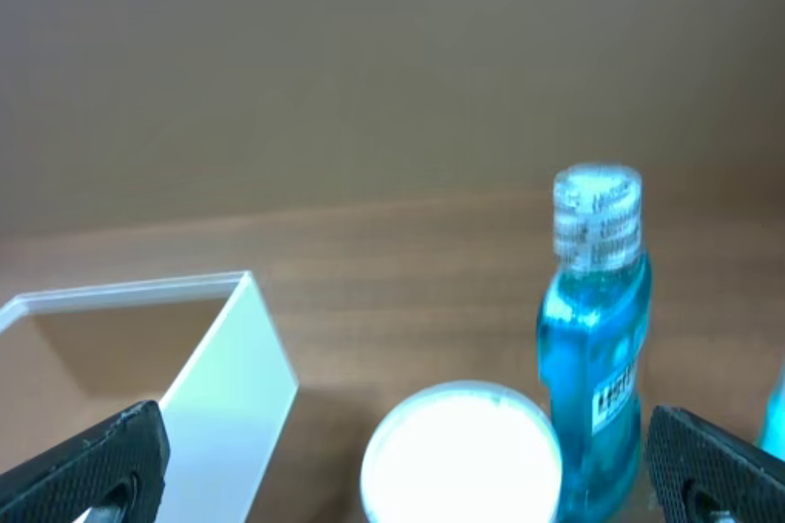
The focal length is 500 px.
If this photo were mirrored horizontally, on which side of the gripper would the blue bottle at (597, 298) appear, right or left?
A) right B) left
Answer: B
Does the left side of the frame lie nearer to the blue bottle at (597, 298) than the right side does?
A) no B) yes
Answer: A
